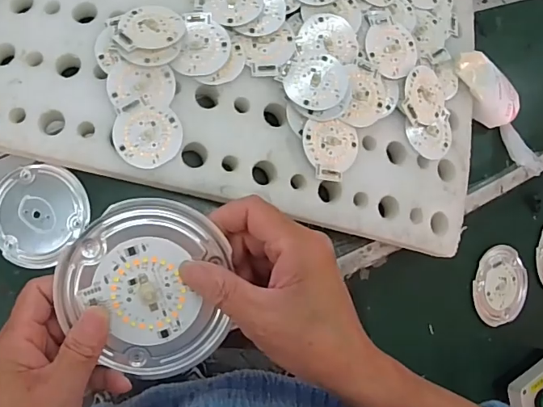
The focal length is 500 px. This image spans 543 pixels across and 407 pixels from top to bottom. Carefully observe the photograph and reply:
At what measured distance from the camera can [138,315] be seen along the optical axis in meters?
0.281

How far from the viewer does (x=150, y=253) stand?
281 mm

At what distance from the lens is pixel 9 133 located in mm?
426

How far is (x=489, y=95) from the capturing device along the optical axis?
57.9 cm

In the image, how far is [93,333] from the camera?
26.0cm

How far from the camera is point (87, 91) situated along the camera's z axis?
0.449m

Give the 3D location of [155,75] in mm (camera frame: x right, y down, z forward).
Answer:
(-108, -125, 462)

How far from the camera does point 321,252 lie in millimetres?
274

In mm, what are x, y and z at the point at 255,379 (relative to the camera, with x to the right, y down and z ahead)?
(-8, 127, 346)

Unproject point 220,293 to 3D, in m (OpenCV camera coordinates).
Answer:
(-0.028, 0.051, 0.276)

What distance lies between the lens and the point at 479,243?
25.49 inches

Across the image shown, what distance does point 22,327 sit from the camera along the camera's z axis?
0.244 m
